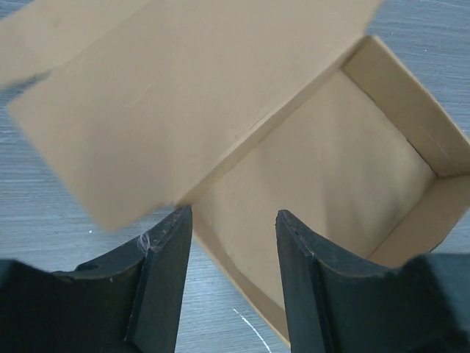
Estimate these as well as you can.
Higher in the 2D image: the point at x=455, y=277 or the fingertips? the fingertips
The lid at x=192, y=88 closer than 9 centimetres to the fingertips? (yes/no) no
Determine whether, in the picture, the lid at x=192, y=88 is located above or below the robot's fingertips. above
